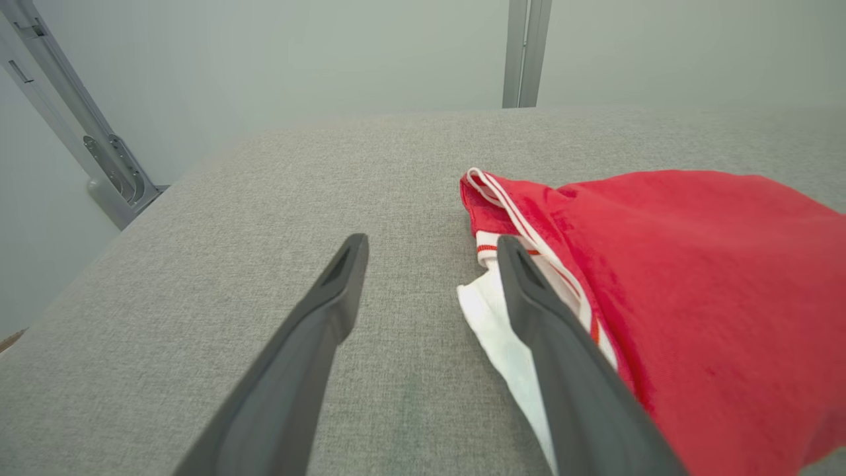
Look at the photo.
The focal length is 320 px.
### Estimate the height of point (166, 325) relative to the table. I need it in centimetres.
0.0

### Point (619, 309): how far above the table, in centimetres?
3.1

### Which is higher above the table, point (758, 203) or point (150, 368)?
point (758, 203)

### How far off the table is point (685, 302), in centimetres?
3.2

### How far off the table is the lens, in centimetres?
15.5

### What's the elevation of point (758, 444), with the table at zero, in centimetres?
1.8

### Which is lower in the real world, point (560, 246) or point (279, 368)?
point (560, 246)

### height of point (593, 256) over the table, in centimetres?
3.4

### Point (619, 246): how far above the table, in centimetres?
3.6

